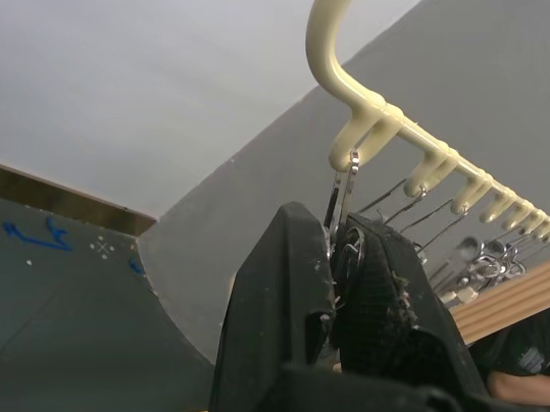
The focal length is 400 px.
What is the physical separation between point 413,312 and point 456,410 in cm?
1.6

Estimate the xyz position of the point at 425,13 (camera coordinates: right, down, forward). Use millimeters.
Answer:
(312, -401, 809)

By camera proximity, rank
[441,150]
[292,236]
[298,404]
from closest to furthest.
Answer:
[298,404]
[292,236]
[441,150]

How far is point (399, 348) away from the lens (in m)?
0.06

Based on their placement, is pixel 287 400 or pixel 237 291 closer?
pixel 287 400

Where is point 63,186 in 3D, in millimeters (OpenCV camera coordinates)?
(-492, -47, 951)

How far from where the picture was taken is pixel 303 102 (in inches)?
39.94

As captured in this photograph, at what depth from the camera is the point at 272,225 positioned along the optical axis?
0.08m

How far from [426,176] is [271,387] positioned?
0.10m

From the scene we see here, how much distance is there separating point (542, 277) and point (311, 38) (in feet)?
1.49

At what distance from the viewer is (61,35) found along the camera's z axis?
0.70 m

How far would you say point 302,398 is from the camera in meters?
0.05

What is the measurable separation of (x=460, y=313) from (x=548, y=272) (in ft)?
0.42

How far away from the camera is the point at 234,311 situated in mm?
71

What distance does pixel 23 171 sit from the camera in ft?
2.89

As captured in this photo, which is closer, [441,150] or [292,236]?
[292,236]

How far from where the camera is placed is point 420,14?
2.674ft
